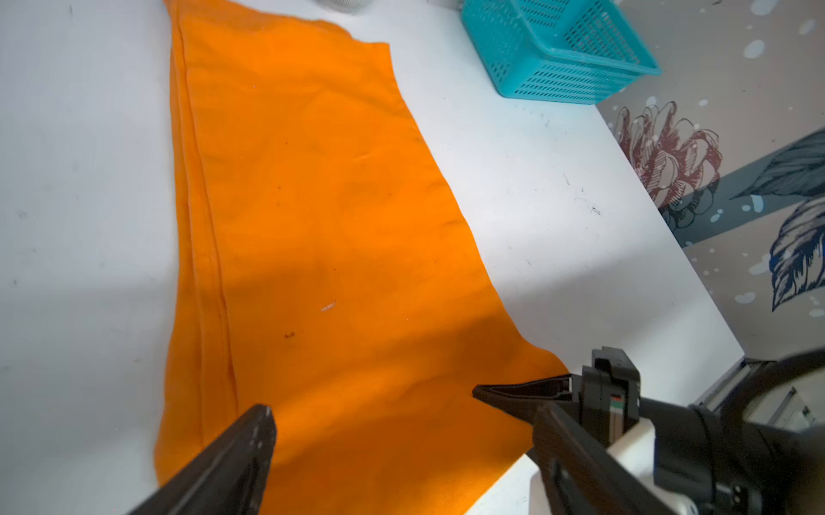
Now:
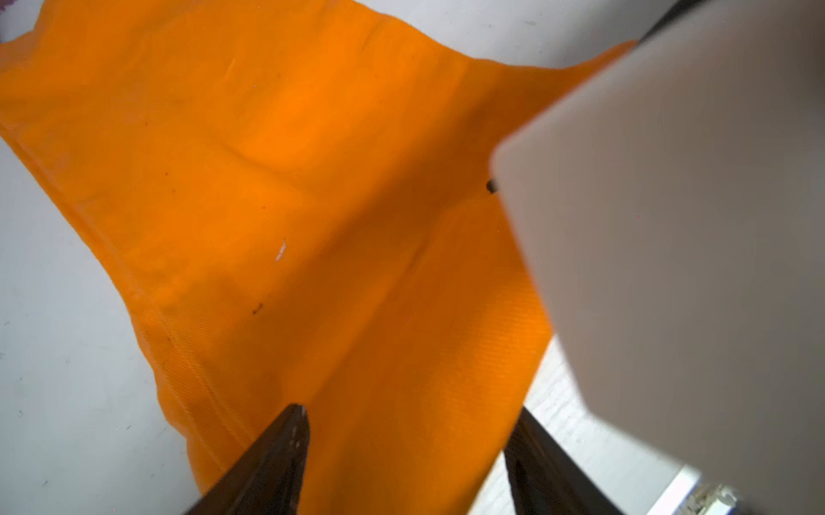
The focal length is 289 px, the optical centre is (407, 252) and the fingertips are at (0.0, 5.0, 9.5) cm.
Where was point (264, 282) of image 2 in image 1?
[303, 319]
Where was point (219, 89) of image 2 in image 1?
[349, 161]
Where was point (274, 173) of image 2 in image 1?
[353, 250]
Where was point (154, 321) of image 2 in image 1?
[213, 291]
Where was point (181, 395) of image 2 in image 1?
[206, 367]
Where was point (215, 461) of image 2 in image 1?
[203, 435]
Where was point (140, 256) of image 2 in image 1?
[229, 234]
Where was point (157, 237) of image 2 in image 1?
[248, 228]
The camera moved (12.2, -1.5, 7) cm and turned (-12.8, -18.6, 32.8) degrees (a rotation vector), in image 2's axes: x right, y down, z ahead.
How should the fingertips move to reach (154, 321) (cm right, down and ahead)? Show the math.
Match in image 1: (213, 291)
Lens distortion: small
Corrected for the turn = (213, 291) rotated by (12.8, 18.6, -32.8) degrees = (354, 288)
Parallax in x = 354 - 154 = 200 px
Pixels from centre = 354 - 407 = -53 px
Depth = (focal length * move right - pixels from centre * move ahead) / parallax = (289 * 12.2 - (-53) * 7) / 200 = (3525.8 - (-371)) / 200 = 3896.8 / 200 = 19.5 cm
Right of the camera ≈ -17.1 cm
Down from the camera ≈ 4.4 cm
From the fingertips = (right, down, depth) - fingertips = (-17.1, 4.4, 19.5) - (0.0, 5.0, 9.5) = (-17.1, -0.6, 10.0) cm
Would the fingertips close on that exact spot? no
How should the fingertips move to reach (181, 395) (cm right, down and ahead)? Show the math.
Match in image 1: (206, 367)
Lens distortion: small
Corrected for the turn = (206, 367) rotated by (12.8, 18.6, -32.8) degrees = (386, 340)
Parallax in x = 386 - 181 = 205 px
Pixels from centre = 386 - 407 = -21 px
Depth = (focal length * move right - pixels from centre * move ahead) / parallax = (289 * 12.2 - (-21) * 7) / 205 = (3525.8 - (-147)) / 205 = 3672.8 / 205 = 17.9 cm
Right of the camera ≈ -14.0 cm
Down from the camera ≈ 8.4 cm
From the fingertips = (right, down, depth) - fingertips = (-14.0, 8.4, 17.9) - (0.0, 5.0, 9.5) = (-14.0, 3.4, 8.4) cm
Would the fingertips close on that exact spot? no
